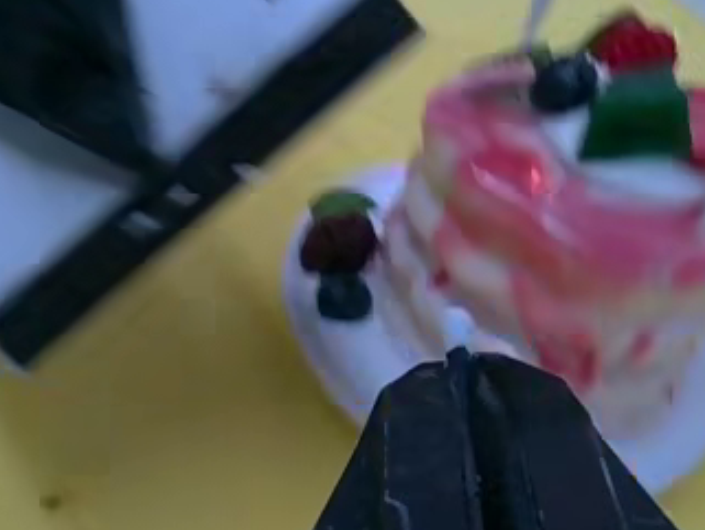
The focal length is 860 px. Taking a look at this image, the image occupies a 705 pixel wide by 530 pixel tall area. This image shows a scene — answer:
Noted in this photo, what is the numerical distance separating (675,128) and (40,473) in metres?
0.151

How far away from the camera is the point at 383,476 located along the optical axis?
71 mm

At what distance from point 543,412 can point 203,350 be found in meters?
0.149

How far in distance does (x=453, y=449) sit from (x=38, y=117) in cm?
9.3

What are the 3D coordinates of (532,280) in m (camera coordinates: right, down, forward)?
(0.038, 0.003, 0.181)

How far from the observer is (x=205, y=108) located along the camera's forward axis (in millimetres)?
137

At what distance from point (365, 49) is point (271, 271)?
0.372ft

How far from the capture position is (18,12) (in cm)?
13.6

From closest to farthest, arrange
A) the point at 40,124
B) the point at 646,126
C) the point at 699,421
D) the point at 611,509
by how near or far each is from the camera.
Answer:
the point at 611,509 < the point at 40,124 < the point at 646,126 < the point at 699,421

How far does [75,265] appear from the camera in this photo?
141mm

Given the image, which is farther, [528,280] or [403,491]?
[528,280]

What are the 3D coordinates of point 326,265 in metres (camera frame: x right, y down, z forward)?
(-0.007, 0.000, 0.226)

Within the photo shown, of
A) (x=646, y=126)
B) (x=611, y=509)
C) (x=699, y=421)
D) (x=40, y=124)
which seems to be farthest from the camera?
(x=699, y=421)

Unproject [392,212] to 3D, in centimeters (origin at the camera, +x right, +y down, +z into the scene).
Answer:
(1.0, -1.3, 21.8)

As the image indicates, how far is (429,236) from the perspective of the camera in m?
0.199

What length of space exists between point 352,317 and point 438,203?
0.039 m

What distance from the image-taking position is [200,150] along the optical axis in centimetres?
13.8

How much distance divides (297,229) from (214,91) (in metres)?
0.104

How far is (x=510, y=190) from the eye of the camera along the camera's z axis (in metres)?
0.181

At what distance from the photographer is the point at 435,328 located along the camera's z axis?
200mm

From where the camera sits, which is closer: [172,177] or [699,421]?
[172,177]

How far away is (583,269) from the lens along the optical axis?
17.5cm

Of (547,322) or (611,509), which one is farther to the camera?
(547,322)
